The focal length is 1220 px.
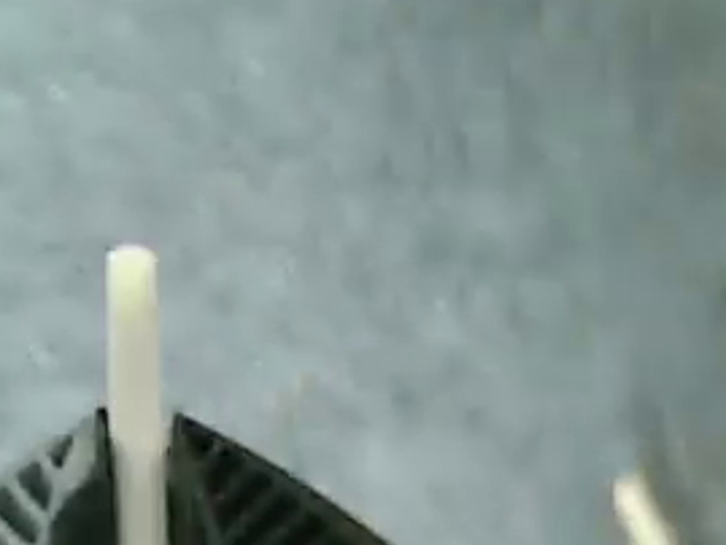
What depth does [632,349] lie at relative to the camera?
0.838 ft

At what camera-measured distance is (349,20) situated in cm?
25.2

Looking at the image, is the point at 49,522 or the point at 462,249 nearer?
the point at 49,522

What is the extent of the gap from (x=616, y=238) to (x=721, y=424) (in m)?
0.043

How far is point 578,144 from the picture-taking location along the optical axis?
0.830 feet

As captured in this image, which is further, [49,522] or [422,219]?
[422,219]

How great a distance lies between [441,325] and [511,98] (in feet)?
0.157

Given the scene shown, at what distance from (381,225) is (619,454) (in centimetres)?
6.7

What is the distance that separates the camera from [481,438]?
25.7 centimetres

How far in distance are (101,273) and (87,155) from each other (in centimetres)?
2.6

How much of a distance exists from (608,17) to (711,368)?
0.073 metres

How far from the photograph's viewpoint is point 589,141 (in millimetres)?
253

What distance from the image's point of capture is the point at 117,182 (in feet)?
0.843

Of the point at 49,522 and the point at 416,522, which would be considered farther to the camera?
the point at 416,522

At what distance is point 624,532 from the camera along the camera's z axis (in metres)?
0.258

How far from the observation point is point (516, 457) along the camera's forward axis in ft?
0.844

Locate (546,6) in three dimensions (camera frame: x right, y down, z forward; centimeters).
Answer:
(3.6, -5.3, 25.1)

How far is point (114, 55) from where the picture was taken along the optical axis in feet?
0.838

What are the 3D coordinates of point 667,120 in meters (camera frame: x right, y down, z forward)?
(0.060, -0.030, 0.253)

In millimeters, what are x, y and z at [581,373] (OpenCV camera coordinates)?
(44, 21, 256)

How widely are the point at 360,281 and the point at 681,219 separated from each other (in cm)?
6.5
